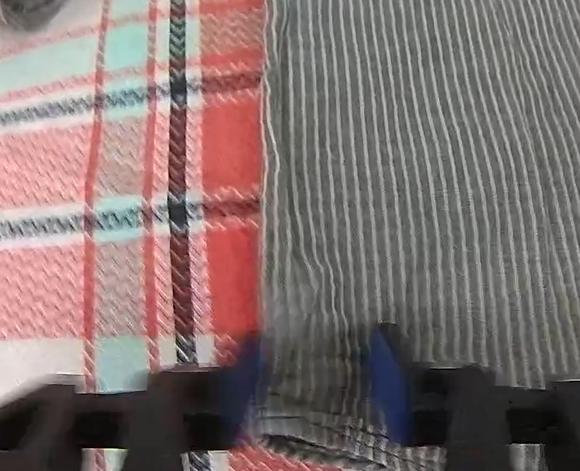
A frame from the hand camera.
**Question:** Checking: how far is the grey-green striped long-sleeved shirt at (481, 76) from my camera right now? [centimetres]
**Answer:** Depth: 17.3 centimeters.

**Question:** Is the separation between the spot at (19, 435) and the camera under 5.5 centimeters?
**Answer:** no

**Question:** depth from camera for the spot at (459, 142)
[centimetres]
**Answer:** 16.7 centimeters or so.

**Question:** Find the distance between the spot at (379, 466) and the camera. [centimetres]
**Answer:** 14.5 centimeters, roughly.

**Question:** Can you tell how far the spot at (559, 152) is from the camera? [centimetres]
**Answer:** Depth: 16.2 centimeters.

